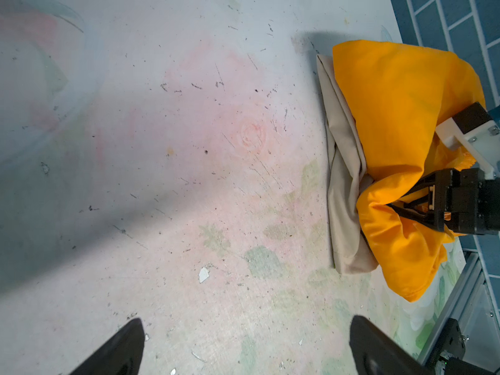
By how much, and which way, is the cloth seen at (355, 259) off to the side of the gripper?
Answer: Right 5.9 inches
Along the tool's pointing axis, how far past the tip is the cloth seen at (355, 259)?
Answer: 6.3 inches
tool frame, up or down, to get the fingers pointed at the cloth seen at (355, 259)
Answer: Down
